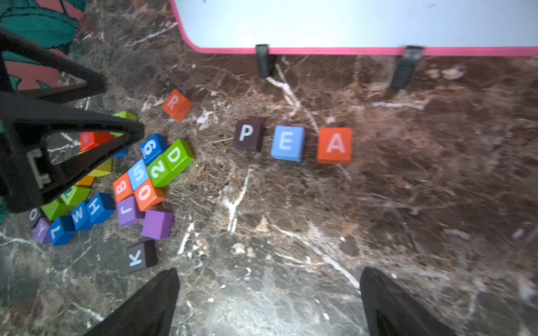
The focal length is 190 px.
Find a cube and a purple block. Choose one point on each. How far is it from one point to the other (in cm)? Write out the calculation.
Cube: at (249, 128), depth ≈ 21.0 cm
Purple block: at (157, 222), depth ≈ 22.7 cm
Difference in the image plane ≈ 15.1 cm
Depth difference = 22.7 − 21.0 = 1.7 cm
Straight-line distance = √(difference in the image plane² + depth difference²) = √(15.1² + 1.7²) = 15.2 cm
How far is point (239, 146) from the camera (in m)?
0.21
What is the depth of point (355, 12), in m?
0.16
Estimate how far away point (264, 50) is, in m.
0.20
